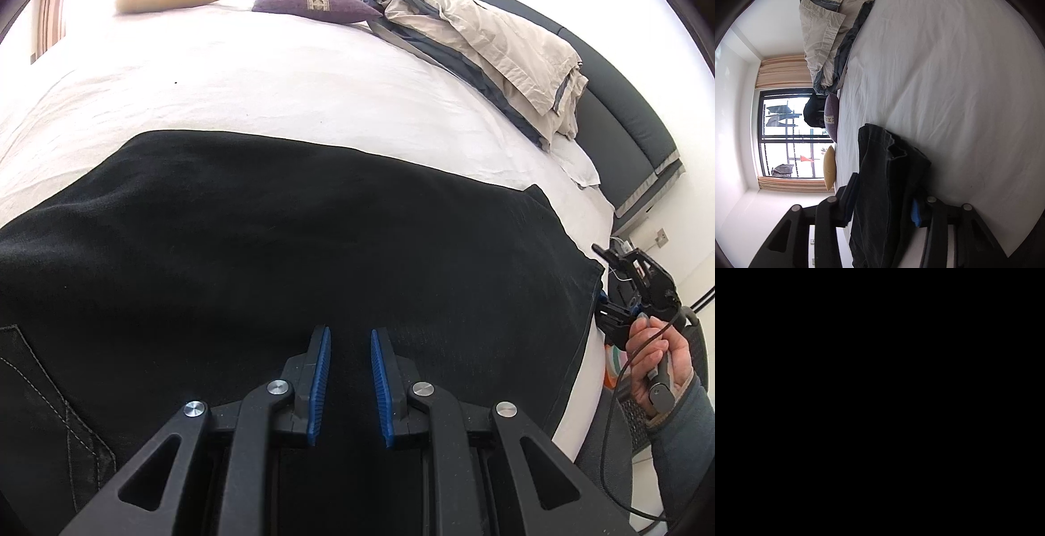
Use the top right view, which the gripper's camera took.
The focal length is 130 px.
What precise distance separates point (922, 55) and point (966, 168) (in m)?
0.10

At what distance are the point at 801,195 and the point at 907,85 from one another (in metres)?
2.85

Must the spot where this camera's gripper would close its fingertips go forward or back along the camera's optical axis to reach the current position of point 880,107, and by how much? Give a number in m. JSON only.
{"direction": "forward", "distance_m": 0.051}

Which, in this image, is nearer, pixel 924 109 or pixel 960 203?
pixel 960 203

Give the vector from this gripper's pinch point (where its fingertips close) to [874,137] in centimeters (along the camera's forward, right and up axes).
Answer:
(4.9, -0.9, 4.5)

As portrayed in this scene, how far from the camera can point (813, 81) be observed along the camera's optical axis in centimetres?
83.4

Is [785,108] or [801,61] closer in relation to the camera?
[801,61]

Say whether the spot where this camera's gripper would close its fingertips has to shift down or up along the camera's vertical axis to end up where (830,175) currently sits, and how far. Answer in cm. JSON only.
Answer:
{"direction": "down", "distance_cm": 25.9}

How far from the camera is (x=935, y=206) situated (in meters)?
0.07

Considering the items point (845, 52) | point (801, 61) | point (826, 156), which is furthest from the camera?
point (801, 61)

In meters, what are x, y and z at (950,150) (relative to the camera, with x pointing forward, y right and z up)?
(0.072, 0.045, -0.004)

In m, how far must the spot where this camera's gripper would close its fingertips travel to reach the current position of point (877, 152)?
0.05

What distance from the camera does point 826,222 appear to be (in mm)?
54

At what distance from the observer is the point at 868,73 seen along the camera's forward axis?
0.805 ft

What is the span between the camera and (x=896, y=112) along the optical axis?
0.14 meters

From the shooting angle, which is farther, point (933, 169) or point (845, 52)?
point (845, 52)

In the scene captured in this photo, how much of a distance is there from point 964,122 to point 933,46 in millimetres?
72

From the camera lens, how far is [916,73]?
0.335 ft

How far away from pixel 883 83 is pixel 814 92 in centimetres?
241.4

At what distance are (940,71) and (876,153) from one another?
129 mm

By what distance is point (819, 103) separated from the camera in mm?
2003

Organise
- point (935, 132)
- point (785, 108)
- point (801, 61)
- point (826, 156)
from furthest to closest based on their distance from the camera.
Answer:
point (785, 108)
point (801, 61)
point (826, 156)
point (935, 132)

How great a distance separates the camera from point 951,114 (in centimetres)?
7.1

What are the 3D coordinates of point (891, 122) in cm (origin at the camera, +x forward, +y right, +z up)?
(14.8, 1.3, 2.5)

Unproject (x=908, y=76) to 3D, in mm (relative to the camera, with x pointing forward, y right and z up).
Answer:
(114, 29, 69)

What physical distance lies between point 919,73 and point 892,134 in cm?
7.3

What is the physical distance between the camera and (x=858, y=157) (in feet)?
0.98
